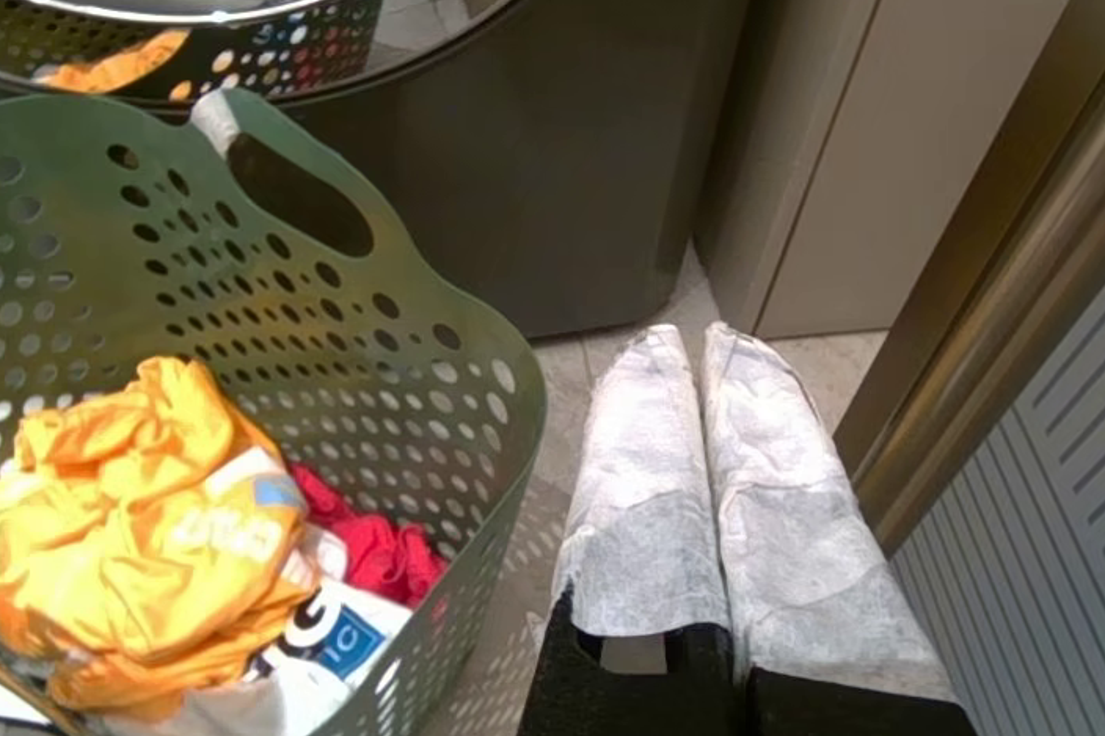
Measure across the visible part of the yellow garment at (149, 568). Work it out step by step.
Actual span ≈ 21.1 cm
Edge pixels: (64, 410), (213, 685)
Apparent span = √((213 − 64)² + (685 − 410)²) = 313 px
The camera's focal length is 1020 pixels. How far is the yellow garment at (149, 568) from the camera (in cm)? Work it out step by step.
Distance = focal length × actual span / apparent span = 1020 × 21.1 / 313 = 68.8 cm
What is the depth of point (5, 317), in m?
0.64
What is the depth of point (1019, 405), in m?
0.36
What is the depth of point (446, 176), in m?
0.71
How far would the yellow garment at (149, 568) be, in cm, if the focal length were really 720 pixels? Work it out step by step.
Distance = focal length × actual span / apparent span = 720 × 21.1 / 313 = 48.5 cm
